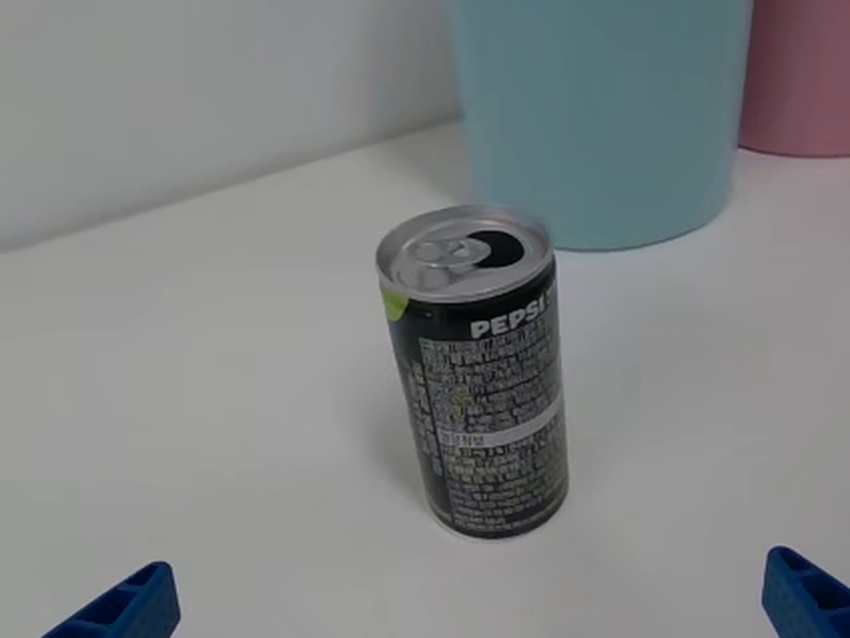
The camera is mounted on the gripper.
the can aperture needed - 4.9 centimeters
measured depth of the can - 22.9 centimeters
the can span - 11.1 centimeters
